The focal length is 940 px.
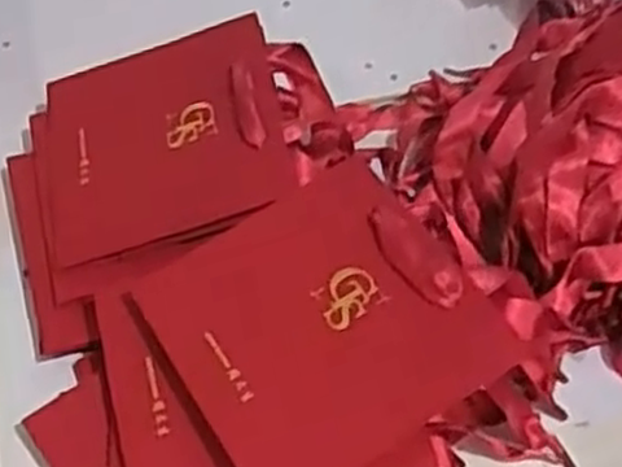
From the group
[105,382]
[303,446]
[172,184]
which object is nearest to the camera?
[303,446]

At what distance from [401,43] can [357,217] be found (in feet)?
0.948

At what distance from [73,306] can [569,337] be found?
10.37 inches

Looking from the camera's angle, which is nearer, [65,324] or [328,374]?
[328,374]

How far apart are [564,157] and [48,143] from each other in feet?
0.987

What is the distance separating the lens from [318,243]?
0.473m

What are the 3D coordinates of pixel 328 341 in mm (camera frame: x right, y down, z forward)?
(8, 51, 443)

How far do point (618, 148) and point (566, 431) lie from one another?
155 millimetres

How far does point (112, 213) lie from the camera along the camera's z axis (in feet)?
1.717

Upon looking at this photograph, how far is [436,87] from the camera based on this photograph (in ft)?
2.049

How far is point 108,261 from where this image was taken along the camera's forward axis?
50.5 centimetres

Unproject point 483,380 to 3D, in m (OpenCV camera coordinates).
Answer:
(0.078, 0.067, 0.427)

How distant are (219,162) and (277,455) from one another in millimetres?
175

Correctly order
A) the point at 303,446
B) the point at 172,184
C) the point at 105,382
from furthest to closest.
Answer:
the point at 172,184
the point at 105,382
the point at 303,446

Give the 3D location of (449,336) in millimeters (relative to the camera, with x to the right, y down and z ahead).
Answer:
(63, 47, 434)

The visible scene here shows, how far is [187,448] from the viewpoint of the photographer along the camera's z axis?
17.33 inches

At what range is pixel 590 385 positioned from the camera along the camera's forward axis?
0.514 m

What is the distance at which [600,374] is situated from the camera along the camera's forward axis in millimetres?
519

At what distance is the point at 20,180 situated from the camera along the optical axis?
564 millimetres

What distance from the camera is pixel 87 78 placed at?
58.9cm

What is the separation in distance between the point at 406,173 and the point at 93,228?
197 millimetres

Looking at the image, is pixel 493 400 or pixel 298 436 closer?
pixel 298 436

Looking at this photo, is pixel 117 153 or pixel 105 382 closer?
pixel 105 382
